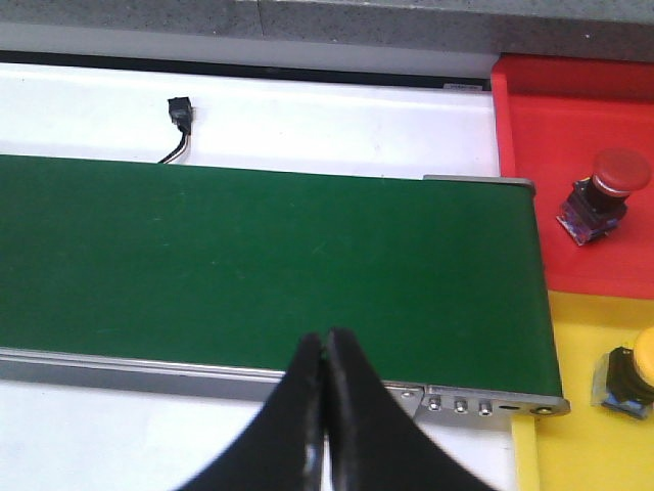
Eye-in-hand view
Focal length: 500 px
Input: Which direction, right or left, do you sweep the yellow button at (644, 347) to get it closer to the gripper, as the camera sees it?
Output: left
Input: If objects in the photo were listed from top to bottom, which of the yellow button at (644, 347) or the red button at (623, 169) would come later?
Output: the yellow button
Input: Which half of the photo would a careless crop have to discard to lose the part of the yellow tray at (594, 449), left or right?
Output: right
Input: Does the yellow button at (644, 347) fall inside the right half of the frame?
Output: yes
